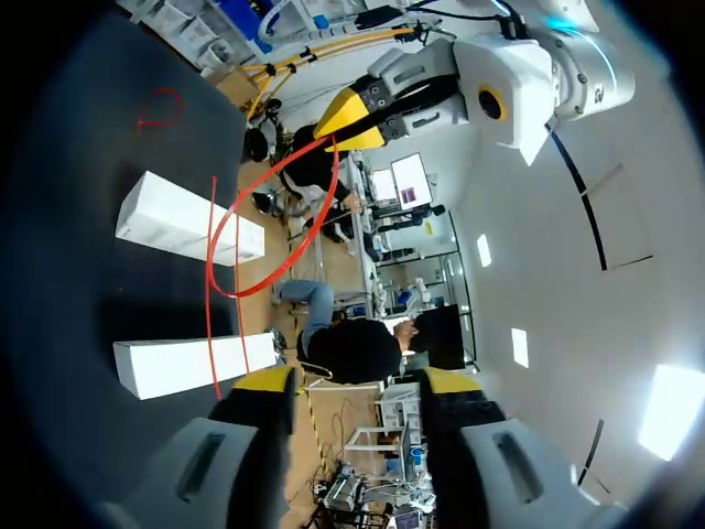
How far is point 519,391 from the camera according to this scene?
2698 mm

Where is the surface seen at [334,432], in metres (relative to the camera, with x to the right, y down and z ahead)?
(-0.282, 1.898, 2.215)

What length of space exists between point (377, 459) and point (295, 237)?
418.3 cm

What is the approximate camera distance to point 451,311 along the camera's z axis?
1991 millimetres

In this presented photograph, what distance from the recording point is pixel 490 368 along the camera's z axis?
403.6 centimetres

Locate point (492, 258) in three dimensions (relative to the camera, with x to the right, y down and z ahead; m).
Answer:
(2.461, -0.203, 3.749)

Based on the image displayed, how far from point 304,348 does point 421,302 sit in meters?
2.04

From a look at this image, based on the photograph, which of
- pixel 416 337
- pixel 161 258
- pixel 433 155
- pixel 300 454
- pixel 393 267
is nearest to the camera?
pixel 161 258

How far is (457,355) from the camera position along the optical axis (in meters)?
1.87

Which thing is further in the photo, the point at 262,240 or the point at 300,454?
the point at 300,454

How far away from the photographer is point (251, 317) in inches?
59.90

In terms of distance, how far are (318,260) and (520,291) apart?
2.83m

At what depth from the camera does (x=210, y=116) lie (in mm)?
408

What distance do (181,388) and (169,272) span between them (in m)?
0.21

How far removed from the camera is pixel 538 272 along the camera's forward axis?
215.6 centimetres

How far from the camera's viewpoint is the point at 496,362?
391.8cm

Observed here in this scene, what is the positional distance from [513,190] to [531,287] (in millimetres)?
1269

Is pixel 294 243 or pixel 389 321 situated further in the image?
pixel 294 243

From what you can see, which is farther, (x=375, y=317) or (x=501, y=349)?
(x=501, y=349)

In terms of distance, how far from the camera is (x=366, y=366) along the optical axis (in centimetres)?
120.7

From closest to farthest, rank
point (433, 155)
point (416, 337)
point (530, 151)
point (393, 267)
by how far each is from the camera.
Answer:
point (416, 337) < point (530, 151) < point (433, 155) < point (393, 267)

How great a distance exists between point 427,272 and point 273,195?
174.86 inches

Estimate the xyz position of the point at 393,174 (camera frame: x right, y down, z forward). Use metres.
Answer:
(0.391, -1.052, 2.412)
